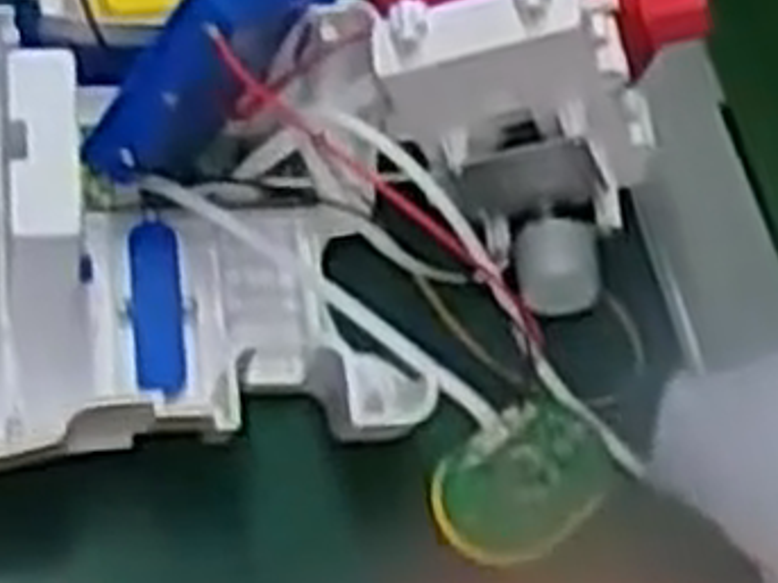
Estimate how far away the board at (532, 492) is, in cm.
50.0
